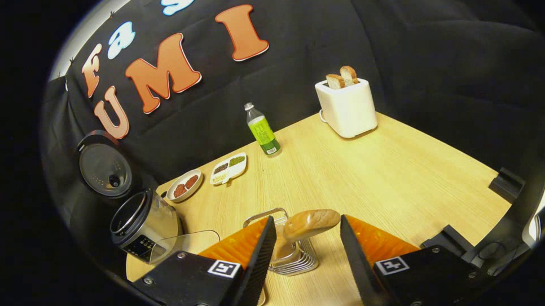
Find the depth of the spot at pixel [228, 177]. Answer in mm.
The depth is 616 mm.
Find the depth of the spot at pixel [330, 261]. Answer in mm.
The depth is 221 mm.
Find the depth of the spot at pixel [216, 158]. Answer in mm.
The depth is 906 mm.
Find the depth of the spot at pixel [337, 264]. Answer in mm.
The depth is 212 mm.
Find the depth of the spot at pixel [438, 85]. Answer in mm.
The depth is 431 mm.
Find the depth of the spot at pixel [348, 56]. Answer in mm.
The depth is 678 mm.
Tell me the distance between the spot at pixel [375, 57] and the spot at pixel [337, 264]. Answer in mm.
Straight line: 924 mm.
